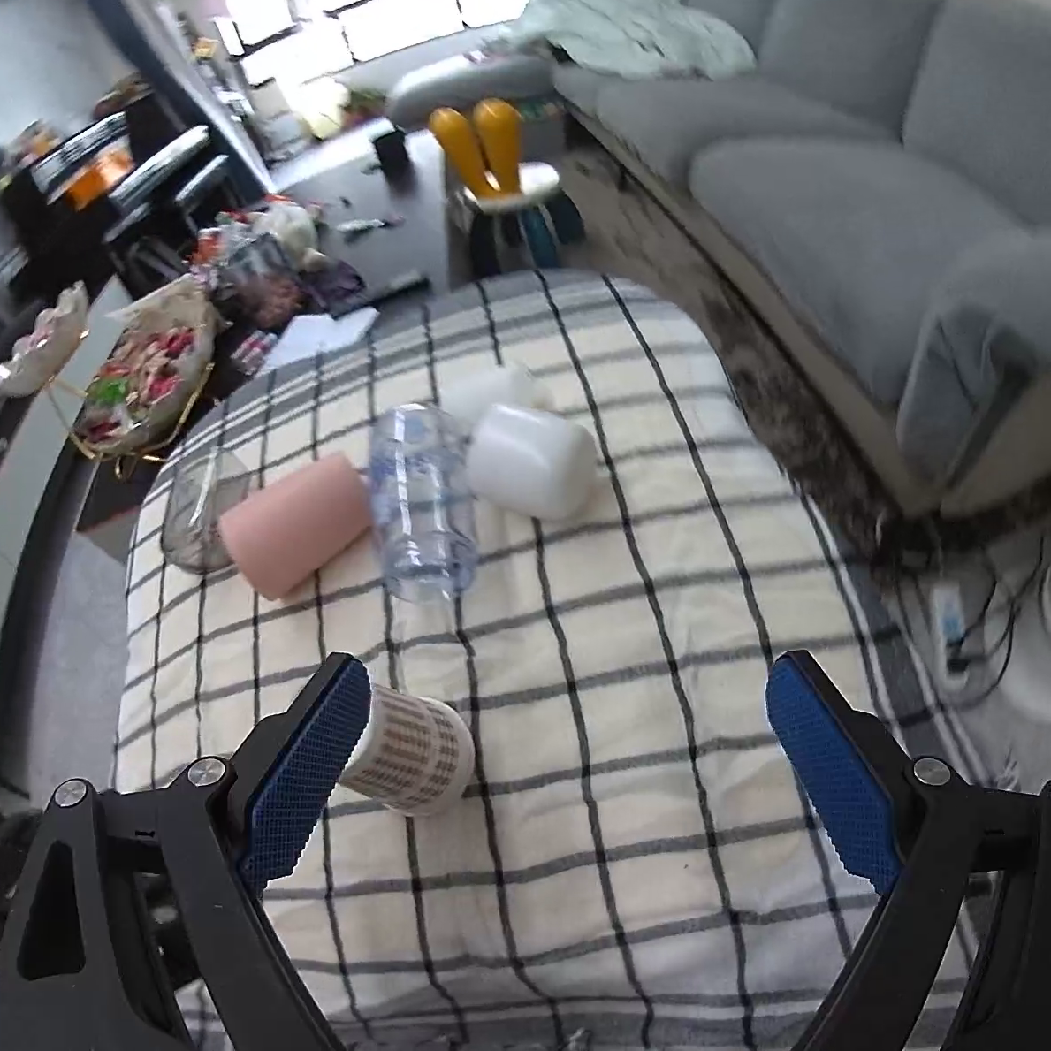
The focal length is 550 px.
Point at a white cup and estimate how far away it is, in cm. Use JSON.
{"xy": [532, 462], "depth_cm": 32.6}
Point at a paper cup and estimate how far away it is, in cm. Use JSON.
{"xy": [415, 757], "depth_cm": 23.8}
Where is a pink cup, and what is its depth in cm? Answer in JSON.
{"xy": [286, 529], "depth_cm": 33.3}
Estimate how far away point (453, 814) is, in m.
0.269
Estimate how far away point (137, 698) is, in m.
0.336
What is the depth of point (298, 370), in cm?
52.2
